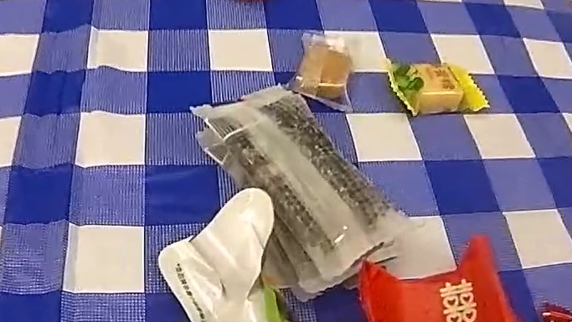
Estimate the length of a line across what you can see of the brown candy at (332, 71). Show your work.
Actual size ≈ 2.2 cm
Edges: (300, 62), (350, 76)
Apparent size = √((350 − 300)² + (76 − 62)²) = 52 px
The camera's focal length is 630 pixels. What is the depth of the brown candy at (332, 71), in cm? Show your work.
Depth = focal length × actual size / apparent size = 630 × 2.2 / 52 = 26.7 cm
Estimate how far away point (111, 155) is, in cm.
23.5
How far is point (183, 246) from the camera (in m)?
0.191
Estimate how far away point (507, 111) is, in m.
0.275
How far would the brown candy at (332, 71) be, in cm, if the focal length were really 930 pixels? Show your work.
Depth = focal length × actual size / apparent size = 930 × 2.2 / 52 = 39.3 cm
